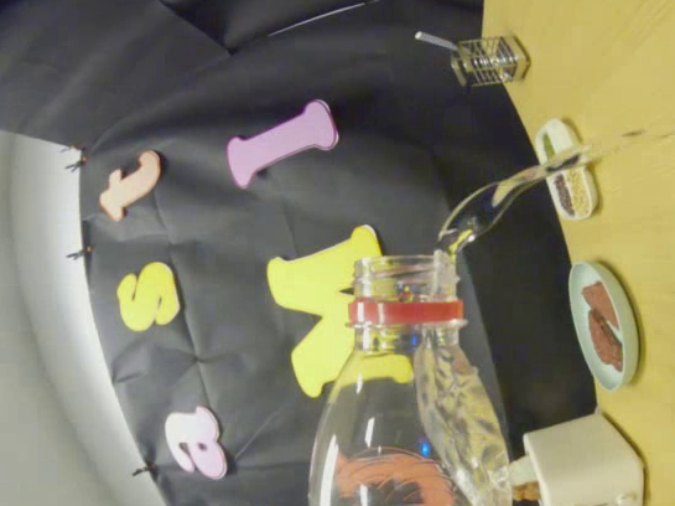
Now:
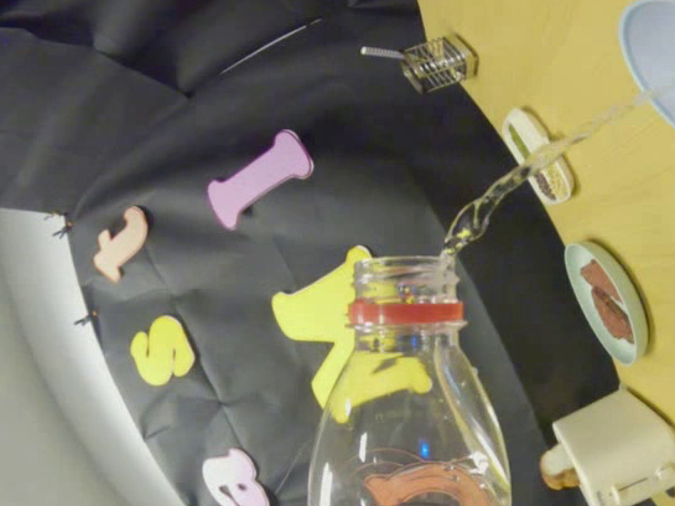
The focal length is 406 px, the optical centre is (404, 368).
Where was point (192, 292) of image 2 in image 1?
[191, 243]
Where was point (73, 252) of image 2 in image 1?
[82, 186]
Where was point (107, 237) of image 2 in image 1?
[118, 177]
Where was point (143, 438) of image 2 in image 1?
[112, 382]
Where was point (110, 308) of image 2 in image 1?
[105, 246]
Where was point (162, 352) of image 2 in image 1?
[148, 298]
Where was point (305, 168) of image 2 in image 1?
[329, 139]
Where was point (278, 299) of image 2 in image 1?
[274, 264]
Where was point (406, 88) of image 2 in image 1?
[449, 79]
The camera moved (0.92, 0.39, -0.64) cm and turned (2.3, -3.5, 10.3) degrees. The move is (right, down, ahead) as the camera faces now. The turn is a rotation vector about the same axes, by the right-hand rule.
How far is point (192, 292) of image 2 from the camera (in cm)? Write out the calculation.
In image 1: (191, 243)
Lens distortion: too large to triangulate
Depth: about 96.5 cm
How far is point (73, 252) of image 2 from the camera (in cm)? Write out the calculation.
In image 1: (82, 186)
Lens distortion: too large to triangulate
Depth: about 103.6 cm
